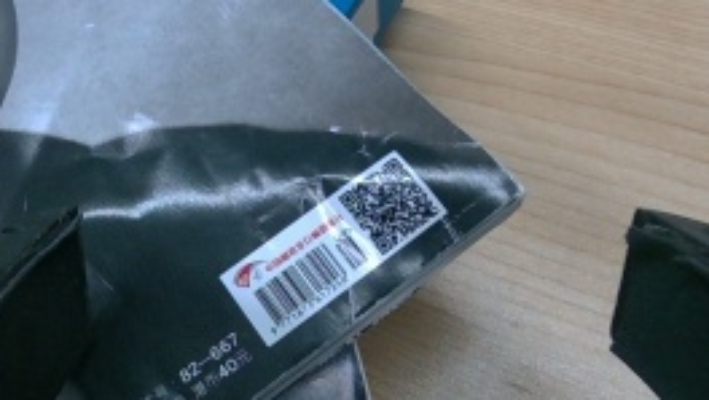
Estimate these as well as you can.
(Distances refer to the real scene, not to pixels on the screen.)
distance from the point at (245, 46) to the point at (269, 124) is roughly two centimetres
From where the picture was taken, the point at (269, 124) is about eleven centimetres away.
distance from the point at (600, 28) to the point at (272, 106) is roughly twelve centimetres
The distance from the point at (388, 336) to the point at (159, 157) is seven centimetres.
